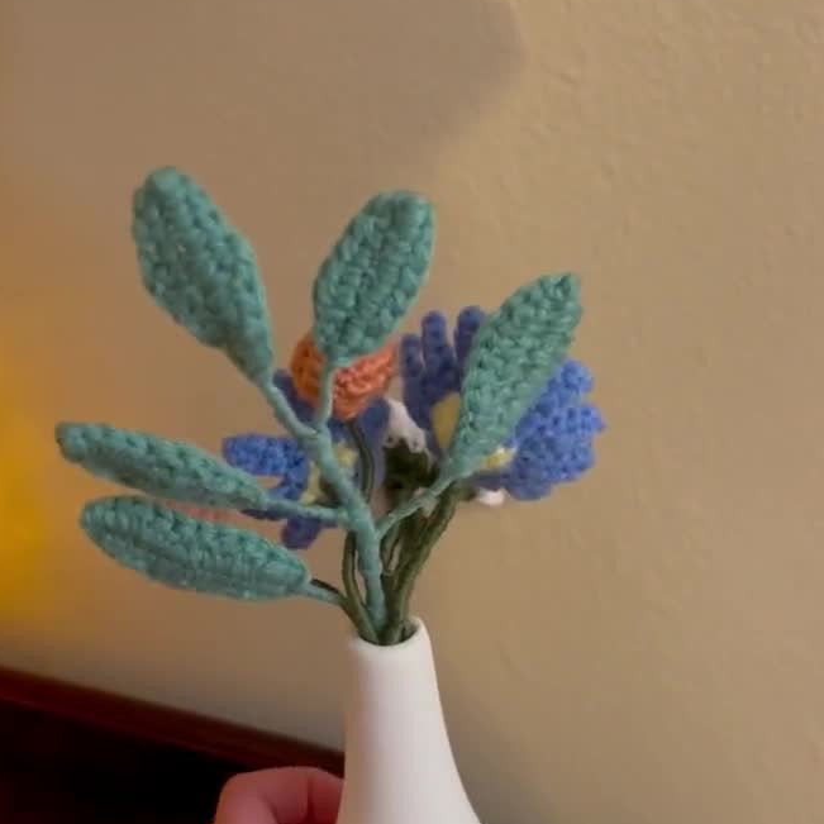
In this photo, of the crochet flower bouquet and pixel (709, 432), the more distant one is pixel (709, 432).
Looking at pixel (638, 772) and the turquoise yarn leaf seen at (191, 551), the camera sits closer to the turquoise yarn leaf seen at (191, 551).
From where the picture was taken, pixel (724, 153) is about 727 millimeters away.
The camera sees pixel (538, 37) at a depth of 736 millimeters.
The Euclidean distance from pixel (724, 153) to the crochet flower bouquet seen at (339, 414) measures 175 millimeters.
